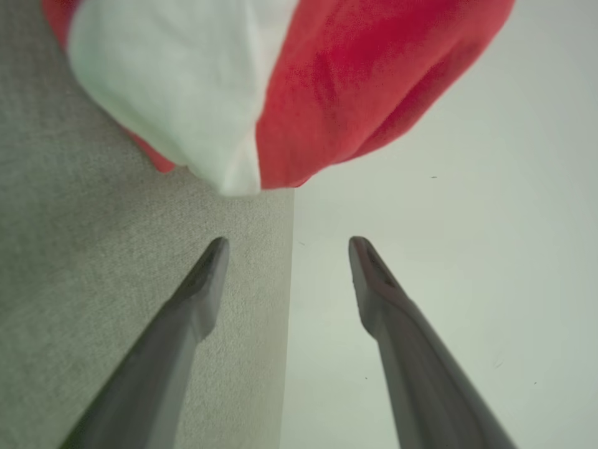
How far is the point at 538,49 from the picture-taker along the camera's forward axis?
0.407m

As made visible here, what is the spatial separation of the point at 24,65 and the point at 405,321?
12.2 cm

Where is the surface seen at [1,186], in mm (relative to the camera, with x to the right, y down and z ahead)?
(-82, -11, 78)

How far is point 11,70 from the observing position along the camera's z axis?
75 mm

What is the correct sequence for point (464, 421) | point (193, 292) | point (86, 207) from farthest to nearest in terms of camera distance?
point (86, 207) > point (193, 292) > point (464, 421)

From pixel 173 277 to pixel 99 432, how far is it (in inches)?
4.73

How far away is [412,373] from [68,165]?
0.381 feet

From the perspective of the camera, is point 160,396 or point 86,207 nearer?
point 160,396

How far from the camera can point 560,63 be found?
0.408m

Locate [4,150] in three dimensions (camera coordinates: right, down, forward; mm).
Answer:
(-81, -20, 77)

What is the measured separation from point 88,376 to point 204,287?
0.251 ft

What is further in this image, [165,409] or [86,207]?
[86,207]

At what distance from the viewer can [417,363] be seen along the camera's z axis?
6.4cm

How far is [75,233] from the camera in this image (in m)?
0.103

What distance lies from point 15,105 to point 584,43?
1.995ft

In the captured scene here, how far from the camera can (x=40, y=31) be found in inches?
3.17

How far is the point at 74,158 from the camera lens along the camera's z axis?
99 millimetres

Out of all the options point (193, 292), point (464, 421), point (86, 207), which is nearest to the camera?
point (464, 421)

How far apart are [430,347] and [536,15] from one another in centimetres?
55.7

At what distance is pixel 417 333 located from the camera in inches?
2.72

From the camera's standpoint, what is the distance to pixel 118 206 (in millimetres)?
121

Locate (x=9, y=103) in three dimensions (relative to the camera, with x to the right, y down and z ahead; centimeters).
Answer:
(-7.9, -3.3, 7.7)
